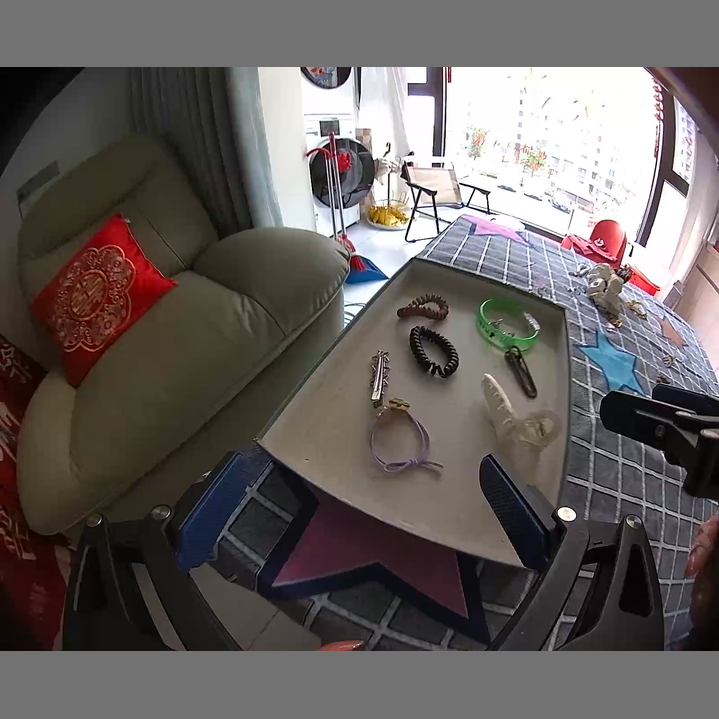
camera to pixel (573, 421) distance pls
The depth is 8.2 in.
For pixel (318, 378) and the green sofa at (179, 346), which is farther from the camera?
The green sofa at (179, 346) lies farther out.
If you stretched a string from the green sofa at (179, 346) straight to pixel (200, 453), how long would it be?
roughly 8.2 in
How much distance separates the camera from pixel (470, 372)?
Around 9.8 in.
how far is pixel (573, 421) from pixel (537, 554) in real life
Somewhere around 8.5 in.
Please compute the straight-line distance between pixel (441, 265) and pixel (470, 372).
Just about 6.1 in.
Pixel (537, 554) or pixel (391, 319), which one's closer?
The closer one is pixel (537, 554).
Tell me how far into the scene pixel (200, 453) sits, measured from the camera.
Pixel (200, 453) sits about 18.0 in away.
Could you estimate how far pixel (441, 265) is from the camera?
Around 12.7 in.
